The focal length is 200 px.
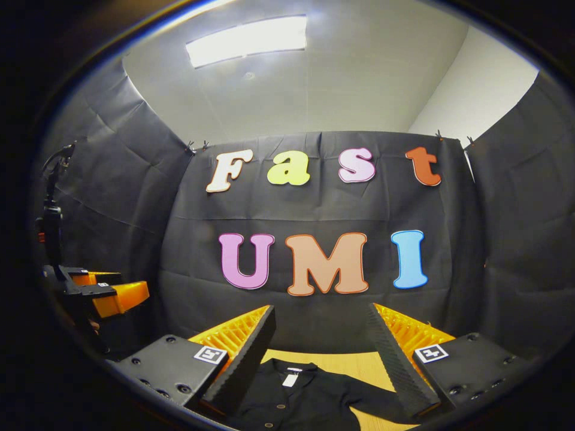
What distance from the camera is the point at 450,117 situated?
3.633ft

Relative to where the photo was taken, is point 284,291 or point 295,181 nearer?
point 284,291

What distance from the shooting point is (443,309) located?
2.017ft

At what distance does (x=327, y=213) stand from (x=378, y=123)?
1.86 m

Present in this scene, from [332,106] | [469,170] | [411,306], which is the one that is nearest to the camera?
[411,306]

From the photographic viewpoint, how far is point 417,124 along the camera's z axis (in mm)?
1688

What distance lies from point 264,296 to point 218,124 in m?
2.30

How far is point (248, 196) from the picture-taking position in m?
1.04

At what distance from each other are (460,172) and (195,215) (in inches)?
62.98

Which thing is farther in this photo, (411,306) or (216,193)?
(216,193)

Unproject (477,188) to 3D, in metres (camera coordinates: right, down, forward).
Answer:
(1.088, -0.230, 0.747)

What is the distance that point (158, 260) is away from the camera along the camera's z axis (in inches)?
39.11

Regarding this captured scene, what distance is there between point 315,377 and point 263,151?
1.32 meters

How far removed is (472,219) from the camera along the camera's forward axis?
70.3 centimetres

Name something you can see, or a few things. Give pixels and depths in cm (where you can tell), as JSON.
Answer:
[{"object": "table", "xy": [351, 361], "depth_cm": 59.5}, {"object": "shirt", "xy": [310, 397]}]

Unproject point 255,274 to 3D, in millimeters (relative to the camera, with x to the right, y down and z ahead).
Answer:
(-157, 309, 885)

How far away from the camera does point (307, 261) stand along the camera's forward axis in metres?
0.86

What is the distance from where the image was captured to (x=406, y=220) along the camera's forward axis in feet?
2.70
